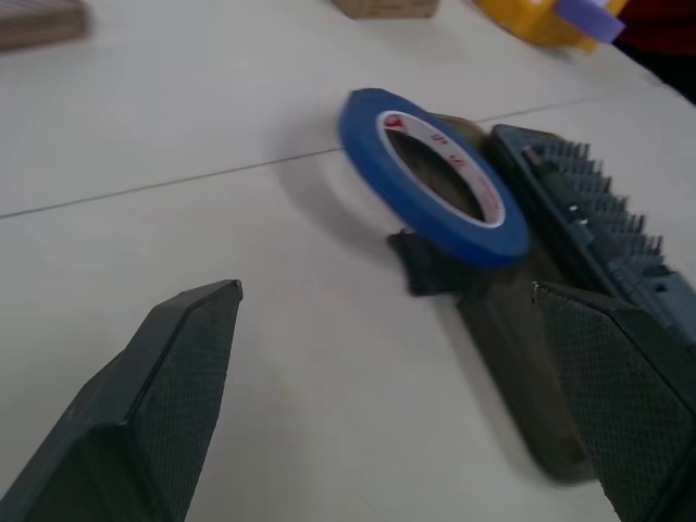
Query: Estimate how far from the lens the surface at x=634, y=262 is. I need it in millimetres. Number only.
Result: 229
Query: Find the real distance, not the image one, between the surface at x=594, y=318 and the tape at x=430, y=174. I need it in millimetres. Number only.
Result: 171
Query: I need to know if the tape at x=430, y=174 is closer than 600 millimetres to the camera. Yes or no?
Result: yes
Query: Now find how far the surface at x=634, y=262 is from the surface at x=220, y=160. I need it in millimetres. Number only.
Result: 220
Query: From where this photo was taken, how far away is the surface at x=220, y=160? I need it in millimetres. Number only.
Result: 194
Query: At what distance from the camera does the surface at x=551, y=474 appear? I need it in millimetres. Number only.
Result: 153
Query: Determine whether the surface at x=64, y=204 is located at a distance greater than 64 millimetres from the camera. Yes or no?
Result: yes
